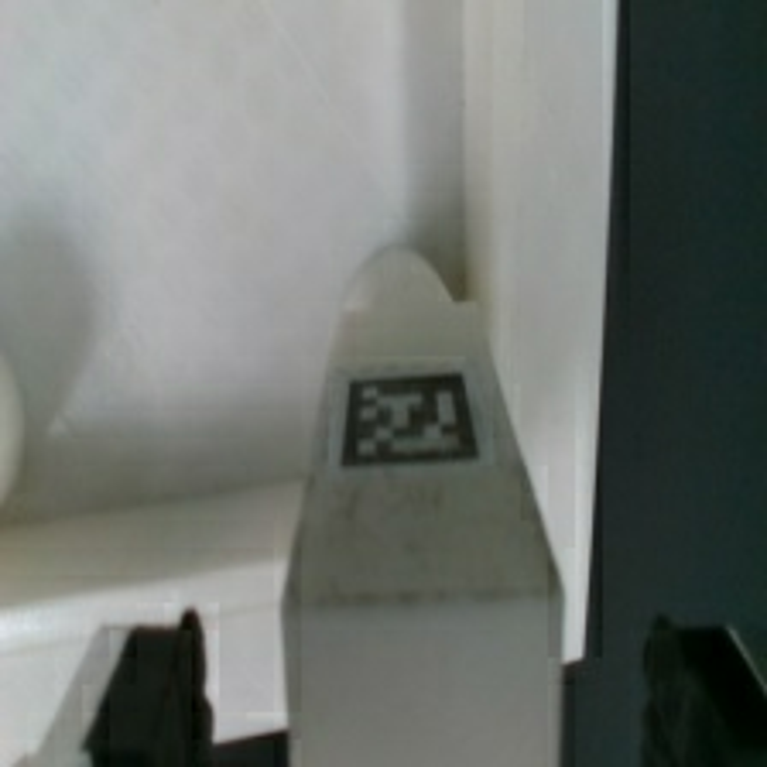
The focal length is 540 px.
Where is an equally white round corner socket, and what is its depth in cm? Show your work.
Pixel: (398, 282)
Endpoints: (354, 279), (439, 279)
Apparent size = 439 − 354 = 85 px
Actual size ≈ 2.2 cm
Depth = focal length × actual size ÷ apparent size = 540 × 2.2 ÷ 85 = 14.0 cm
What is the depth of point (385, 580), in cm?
6.1
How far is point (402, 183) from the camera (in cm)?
14.1
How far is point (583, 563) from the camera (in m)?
0.14
